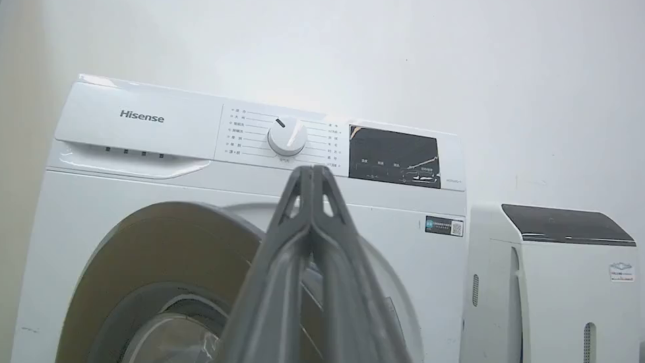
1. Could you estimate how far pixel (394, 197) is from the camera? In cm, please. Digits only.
51.9
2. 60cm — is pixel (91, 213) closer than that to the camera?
Yep.
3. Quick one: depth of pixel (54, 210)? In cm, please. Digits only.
39.2
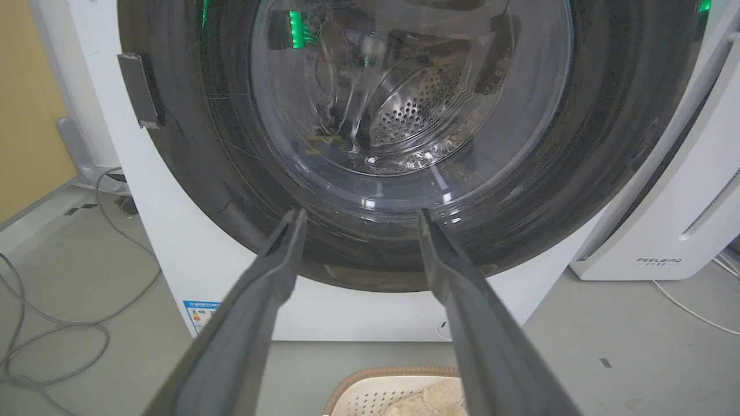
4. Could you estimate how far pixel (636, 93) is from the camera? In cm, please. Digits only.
24.8
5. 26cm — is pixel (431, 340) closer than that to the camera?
Nope.
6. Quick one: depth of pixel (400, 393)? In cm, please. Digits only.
39.0
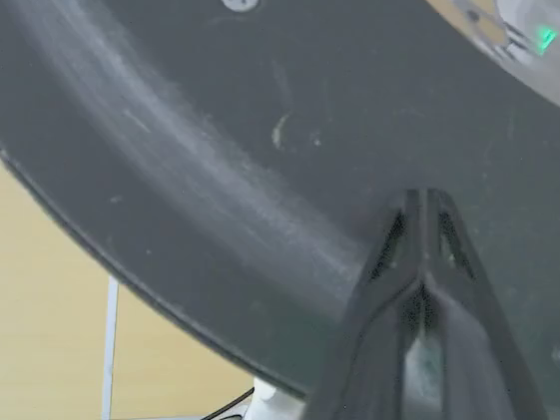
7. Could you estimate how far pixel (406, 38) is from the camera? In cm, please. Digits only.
11.0
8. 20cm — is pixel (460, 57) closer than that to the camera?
Yep.
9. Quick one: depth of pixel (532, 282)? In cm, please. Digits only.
10.4
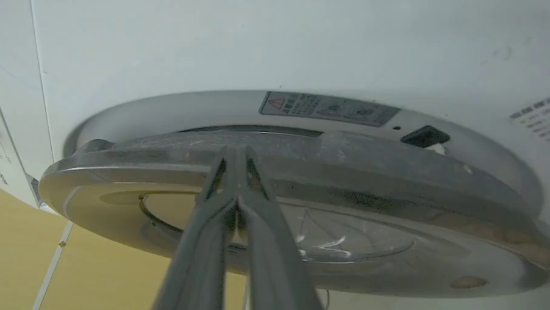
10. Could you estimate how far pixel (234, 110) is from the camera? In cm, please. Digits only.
17.3
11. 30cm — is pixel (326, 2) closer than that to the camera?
Yep.
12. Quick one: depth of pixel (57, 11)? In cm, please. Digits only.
13.3
